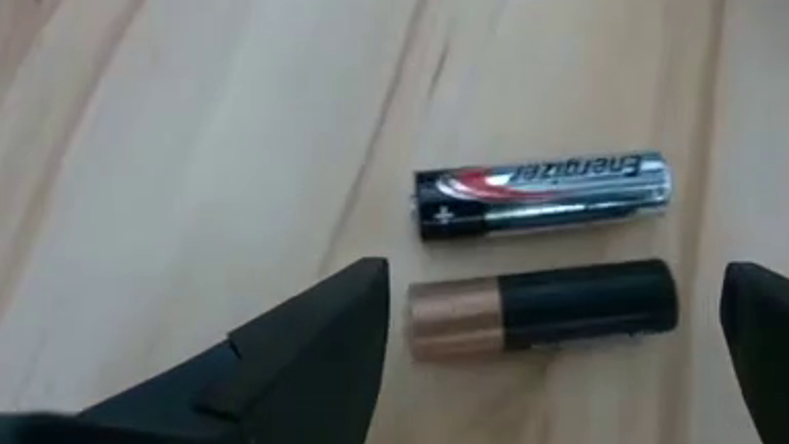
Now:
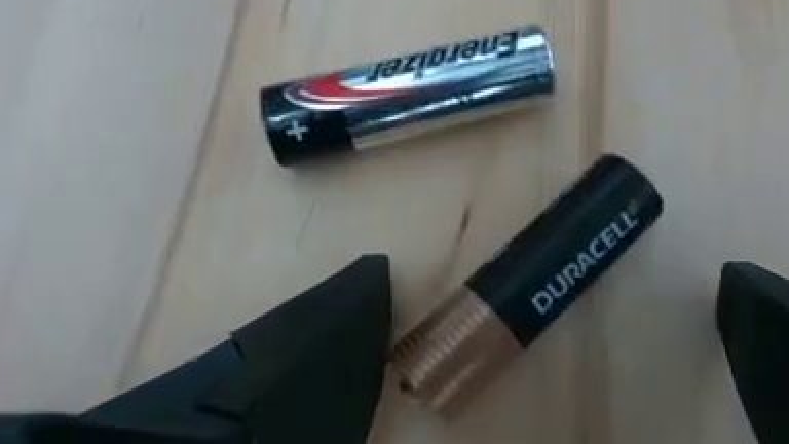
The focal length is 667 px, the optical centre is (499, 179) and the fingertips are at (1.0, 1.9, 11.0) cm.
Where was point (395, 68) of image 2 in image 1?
[534, 173]
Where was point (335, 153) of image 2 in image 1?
[470, 237]
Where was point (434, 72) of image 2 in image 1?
[567, 181]
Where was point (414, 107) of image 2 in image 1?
[545, 209]
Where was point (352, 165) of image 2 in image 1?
[481, 250]
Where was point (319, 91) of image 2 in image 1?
[467, 183]
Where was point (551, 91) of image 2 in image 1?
[664, 209]
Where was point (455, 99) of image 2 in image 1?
[581, 206]
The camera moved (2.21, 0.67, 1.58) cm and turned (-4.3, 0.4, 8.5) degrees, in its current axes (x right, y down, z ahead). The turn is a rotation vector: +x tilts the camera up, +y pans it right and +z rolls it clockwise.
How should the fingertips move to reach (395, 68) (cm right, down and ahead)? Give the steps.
Match in image 1: (534, 173)
Lens distortion: small
Without the rotation = (534, 173) rotated by (4.3, -0.4, -8.5) degrees = (524, 118)
Disparity in x = 524 − 395 = 129 px
Pixels from centre = 524 − 499 = 25 px
Depth = (focal length × move right − pixels from centre × move ahead) ÷ disparity = (667 × 2.21 − 25 × 1.58) ÷ 129 = (1474.07 − 39.5) ÷ 129 = 1434.57 ÷ 129 = 11.1 cm
Right of the camera = (x − centre x) × depth ÷ focal length = (395 − 499) × 11.1 ÷ 667 = -1.7 cm
Down from the camera = (y − centre y) × depth ÷ focal length = (68 − 179) × 11.1 ÷ 667 = -1.8 cm
From the fingertips = (right, down, depth) − fingertips = (-1.7, -1.8, 11.1) − (1.0, 1.9, 11.0) = (-2.7, -3.7, 0.1) cm
Between the fingers? no
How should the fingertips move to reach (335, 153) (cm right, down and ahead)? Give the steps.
Match in image 1: (470, 237)
Lens distortion: small
Without the rotation = (470, 237) rotated by (4.3, -0.4, -8.5) degrees = (471, 191)
Disparity in x = 471 − 335 = 136 px
Pixels from centre = 471 − 499 = -28 px
Depth = (focal length × move right − pixels from centre × move ahead) ÷ disparity = (667 × 2.21 − (-28) × 1.58) ÷ 136 = (1474.07 − (-44.24)) ÷ 136 = 1518.31 ÷ 136 = 11.2 cm
Right of the camera = (x − centre x) × depth ÷ focal length = (335 − 499) × 11.2 ÷ 667 = -2.8 cm
Down from the camera = (y − centre y) × depth ÷ focal length = (153 − 179) × 11.2 ÷ 667 = -0.4 cm
From the fingertips = (right, down, depth) − fingertips = (-2.8, -0.4, 11.2) − (1.0, 1.9, 11.0) = (-3.8, -2.3, 0.2) cm
Between the fingers? no
